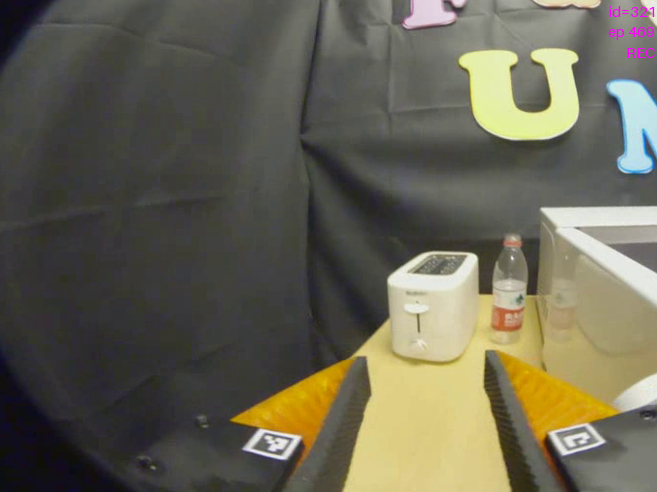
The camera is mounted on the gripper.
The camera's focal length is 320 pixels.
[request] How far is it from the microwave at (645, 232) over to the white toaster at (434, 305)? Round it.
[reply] 37 cm
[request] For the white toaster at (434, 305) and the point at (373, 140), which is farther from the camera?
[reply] the point at (373, 140)
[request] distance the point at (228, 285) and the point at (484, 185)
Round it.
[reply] 71 cm
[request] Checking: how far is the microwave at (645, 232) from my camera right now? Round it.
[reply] 26 cm
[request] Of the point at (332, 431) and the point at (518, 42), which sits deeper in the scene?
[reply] the point at (518, 42)
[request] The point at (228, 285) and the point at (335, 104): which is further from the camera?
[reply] the point at (335, 104)
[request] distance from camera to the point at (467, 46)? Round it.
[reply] 67 cm
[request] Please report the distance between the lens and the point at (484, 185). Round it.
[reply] 71 cm
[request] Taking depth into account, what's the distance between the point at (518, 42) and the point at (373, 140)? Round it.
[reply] 58 cm
